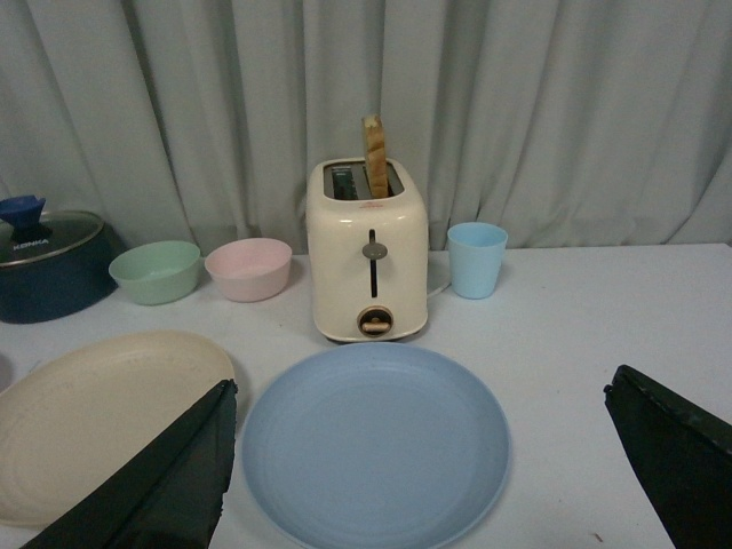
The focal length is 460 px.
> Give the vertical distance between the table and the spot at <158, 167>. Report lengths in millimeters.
Its height is 158 millimetres.
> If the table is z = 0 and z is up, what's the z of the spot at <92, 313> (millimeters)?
Its height is 0 millimetres.
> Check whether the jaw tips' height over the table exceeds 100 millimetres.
yes
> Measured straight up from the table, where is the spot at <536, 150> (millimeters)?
It's 164 millimetres up.
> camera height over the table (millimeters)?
The camera is at 330 millimetres.
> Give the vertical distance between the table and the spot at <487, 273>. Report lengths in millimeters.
Its height is 41 millimetres.
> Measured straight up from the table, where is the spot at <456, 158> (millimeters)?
Its height is 153 millimetres.
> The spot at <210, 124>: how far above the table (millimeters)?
Its height is 214 millimetres.
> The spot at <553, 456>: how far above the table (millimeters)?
Its height is 0 millimetres.
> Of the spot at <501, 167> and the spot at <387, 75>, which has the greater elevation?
It's the spot at <387, 75>.
